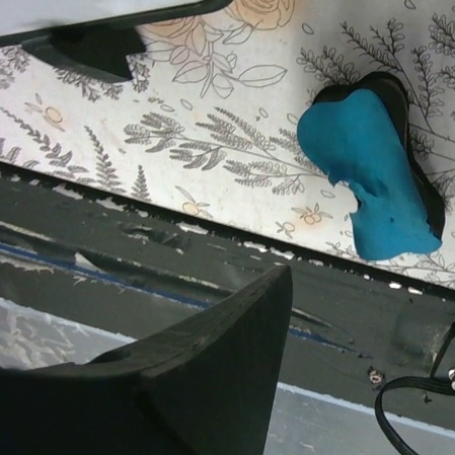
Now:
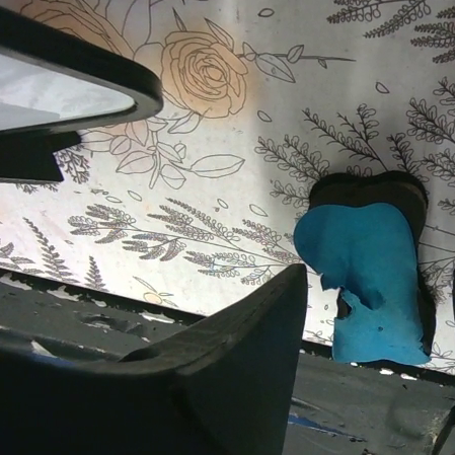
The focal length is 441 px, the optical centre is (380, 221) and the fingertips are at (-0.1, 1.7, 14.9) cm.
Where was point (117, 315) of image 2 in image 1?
[156, 226]
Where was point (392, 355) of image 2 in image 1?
[408, 245]
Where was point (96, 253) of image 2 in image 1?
[145, 162]
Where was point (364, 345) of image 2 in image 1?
[381, 239]
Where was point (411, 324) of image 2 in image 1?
[414, 205]
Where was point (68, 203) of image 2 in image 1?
[126, 111]
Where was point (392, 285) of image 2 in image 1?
[390, 170]
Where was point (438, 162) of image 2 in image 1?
[453, 74]
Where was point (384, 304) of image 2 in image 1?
[387, 191]
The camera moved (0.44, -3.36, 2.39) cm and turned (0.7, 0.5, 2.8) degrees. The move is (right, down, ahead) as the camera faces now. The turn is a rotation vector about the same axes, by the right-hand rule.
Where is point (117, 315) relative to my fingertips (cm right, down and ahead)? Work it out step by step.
Same point in image 1: (156, 226)
Lens distortion: small
Corrected for the turn = (156, 226) rotated by (-0.7, -0.5, -2.8) degrees = (152, 243)
Parallax in y = 243 - 315 = -72 px
Pixels from centre = 243 - 221 = 22 px
Depth = (focal length * move down - pixels from centre * move ahead) / parallax = (441 * (-3.36) - 22 * 2.39) / (-72) = (-1481.76 - 52.58) / (-72) = -1534.34 / (-72) = 21.3 cm
Right of the camera ≈ -12.9 cm
Down from the camera ≈ 4.6 cm
From the fingertips = (right, down, depth) - fingertips = (-12.9, 4.6, 21.3) - (-0.1, 1.7, 14.9) = (-12.8, 2.9, 6.4) cm
Between the fingers? no
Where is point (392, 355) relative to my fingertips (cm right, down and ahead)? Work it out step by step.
Same point in image 1: (408, 245)
Lens distortion: small
Corrected for the turn = (408, 245) rotated by (-0.7, -0.5, -2.8) degrees = (405, 249)
Parallax in y = 249 - 355 = -106 px
Pixels from centre = 249 - 221 = 28 px
Depth = (focal length * move down - pixels from centre * move ahead) / parallax = (441 * (-3.36) - 28 * 2.39) / (-106) = (-1481.76 - 66.92) / (-106) = -1548.68 / (-106) = 14.6 cm
Right of the camera = (x - centre x) * depth / focal length = (392 - 380) * 14.6 / 441 = 0.4 cm
Down from the camera = (y - centre y) * depth / focal length = (355 - 221) * 14.6 / 441 = 4.4 cm
From the fingertips = (right, down, depth) - fingertips = (0.4, 4.4, 14.6) - (-0.1, 1.7, 14.9) = (0.5, 2.7, -0.3) cm
Between the fingers? maybe
